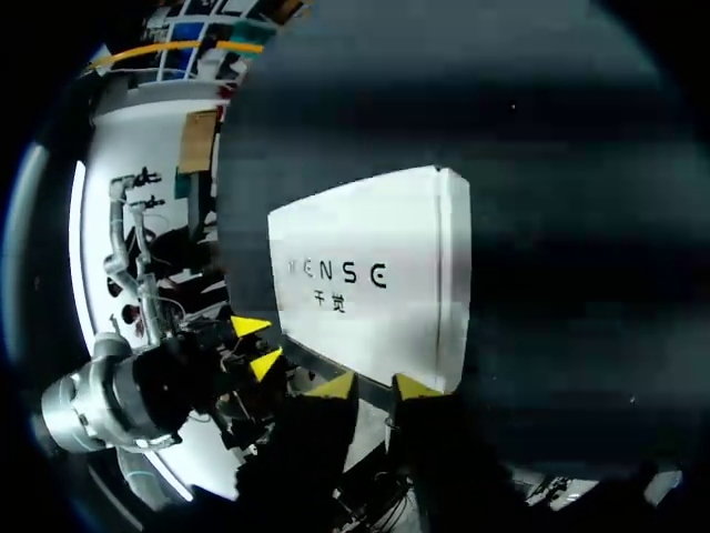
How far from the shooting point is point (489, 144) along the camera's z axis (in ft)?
0.372

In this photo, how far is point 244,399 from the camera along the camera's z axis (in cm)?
151.0

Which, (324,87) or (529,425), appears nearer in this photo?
(529,425)

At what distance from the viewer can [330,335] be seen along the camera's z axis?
0.666ft

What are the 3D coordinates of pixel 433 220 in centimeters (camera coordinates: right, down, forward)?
(3.2, -3.3, 11.4)

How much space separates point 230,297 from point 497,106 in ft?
2.416

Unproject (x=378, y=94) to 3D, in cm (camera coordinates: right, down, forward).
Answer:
(0.7, -16.6, 15.4)

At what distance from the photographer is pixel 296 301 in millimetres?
231

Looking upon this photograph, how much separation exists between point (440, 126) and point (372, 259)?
10.8cm

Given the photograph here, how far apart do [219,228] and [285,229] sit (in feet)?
1.816

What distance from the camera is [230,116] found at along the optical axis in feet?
1.469

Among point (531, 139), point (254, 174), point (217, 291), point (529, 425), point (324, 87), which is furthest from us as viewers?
point (217, 291)

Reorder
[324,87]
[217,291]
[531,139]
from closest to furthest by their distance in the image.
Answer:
[531,139]
[324,87]
[217,291]

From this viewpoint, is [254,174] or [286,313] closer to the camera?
[286,313]

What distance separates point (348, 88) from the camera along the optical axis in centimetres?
17.2

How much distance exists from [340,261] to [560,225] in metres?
0.151

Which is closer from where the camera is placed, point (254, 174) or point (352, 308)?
point (352, 308)

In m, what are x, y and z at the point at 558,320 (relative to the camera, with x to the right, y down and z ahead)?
(0.116, 0.022, 0.108)

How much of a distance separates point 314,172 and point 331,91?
0.100 m

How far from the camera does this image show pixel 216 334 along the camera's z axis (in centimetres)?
19.1

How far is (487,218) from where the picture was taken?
12.9cm

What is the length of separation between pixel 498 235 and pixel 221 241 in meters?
0.720

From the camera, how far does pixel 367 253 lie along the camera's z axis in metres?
0.149
